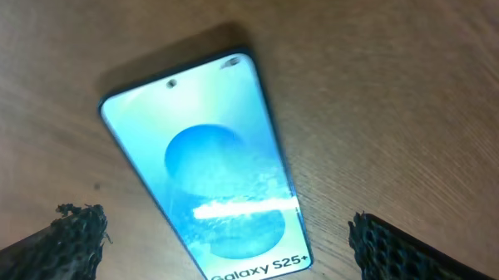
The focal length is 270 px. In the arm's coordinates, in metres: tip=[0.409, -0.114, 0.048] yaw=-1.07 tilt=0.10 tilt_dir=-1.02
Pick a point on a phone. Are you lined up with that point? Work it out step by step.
Phone: pixel (187, 120)
Spot straight below the gripper: (223, 156)
Offset right in the image ≈ -0.016 m
Offset up in the image ≈ 0.020 m
Image right, in the arm's axes = (cos(yaw), sin(yaw)) = (cos(-1.07), sin(-1.07)) = (0.480, -0.877)
Image up, in the arm's axes = (-sin(yaw), cos(yaw)) = (0.877, 0.480)
Move = offset right * image right + offset up * image up = -0.016 * (0.480, -0.877) + 0.020 * (0.877, 0.480) = (0.010, 0.024) m
Goal = tip + move = (0.409, -0.114) + (0.010, 0.024) = (0.419, -0.090) m
Length of the move = sqrt(0.010^2 + 0.024^2) = 0.026 m
Lined up (within 0.02 m)? 0.026 >= 0.02, so no
